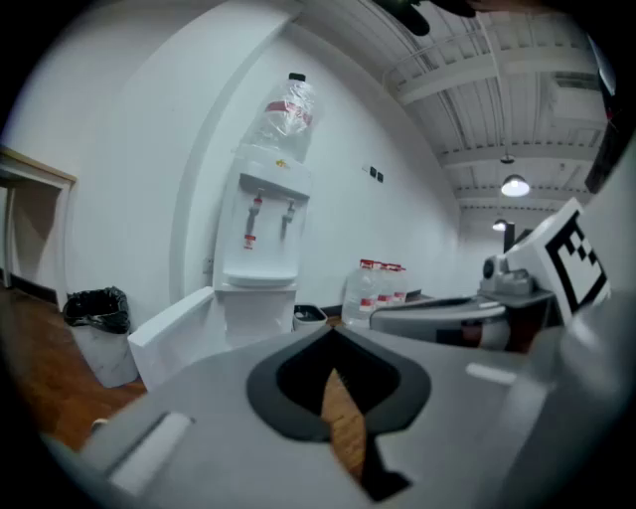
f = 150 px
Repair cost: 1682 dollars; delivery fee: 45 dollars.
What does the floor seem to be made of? The floor seems to be made of brown wood or a wood-look material.
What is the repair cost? 1682 dollars
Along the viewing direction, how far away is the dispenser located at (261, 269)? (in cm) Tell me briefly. Roughly 45.8 centimeters from the viewpoint.
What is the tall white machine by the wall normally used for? It is normally used for dispensing drinking water.
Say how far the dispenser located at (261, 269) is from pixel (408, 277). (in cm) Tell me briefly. I get 194.8 centimeters.
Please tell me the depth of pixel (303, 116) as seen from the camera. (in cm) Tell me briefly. About 47.3 centimeters from the camera.
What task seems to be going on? It isn't clear what the task is, but the camera is facing a room with a white machine by the wall.
